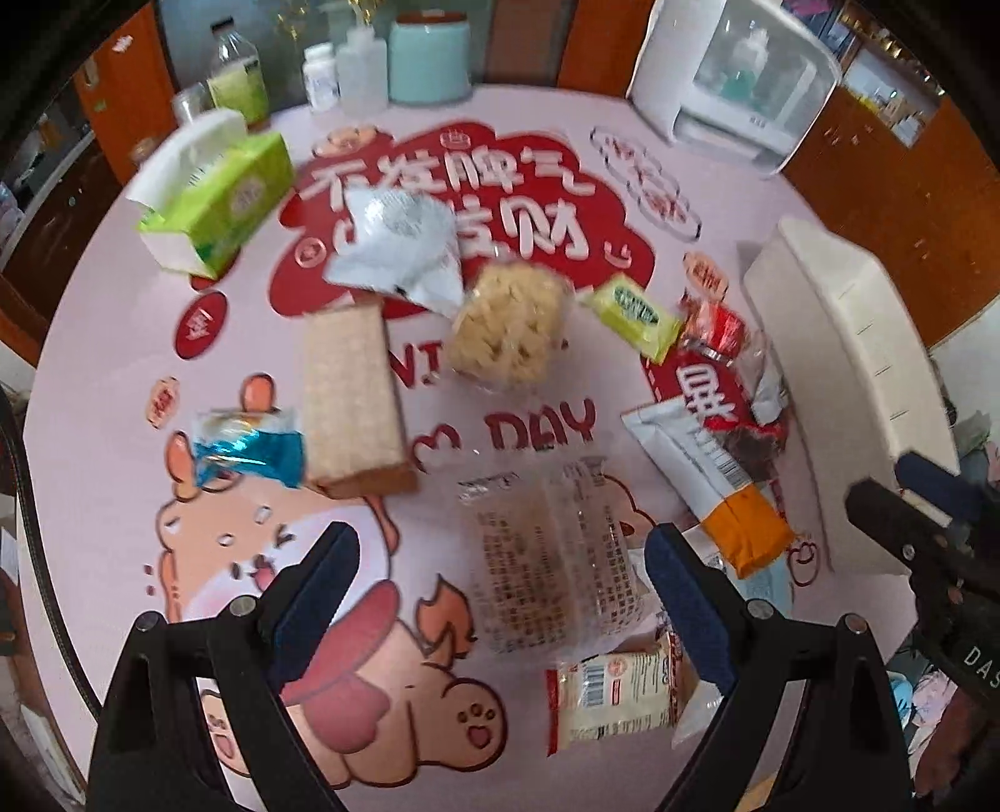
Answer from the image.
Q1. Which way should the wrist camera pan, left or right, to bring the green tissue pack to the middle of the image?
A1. left

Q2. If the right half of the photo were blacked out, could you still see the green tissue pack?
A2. yes

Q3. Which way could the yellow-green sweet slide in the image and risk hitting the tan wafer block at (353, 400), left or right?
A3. left

